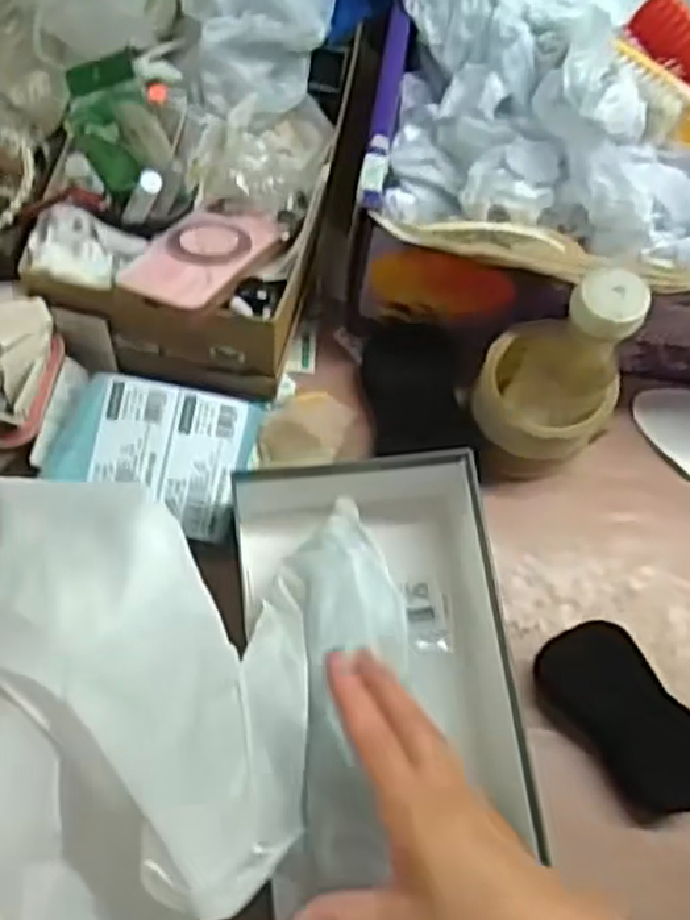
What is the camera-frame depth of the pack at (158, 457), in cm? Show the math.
Opposite edges: (67, 407), (248, 467)
Real size across the view ~ 13.7 cm
Size in pixels = sqrt((248 - 67)**2 + (467 - 407)**2) = 191 px
Focal length ~ 930 px
Depth = focal length * real size / size in pixels = 930 * 13.7 / 191 = 66.7 cm
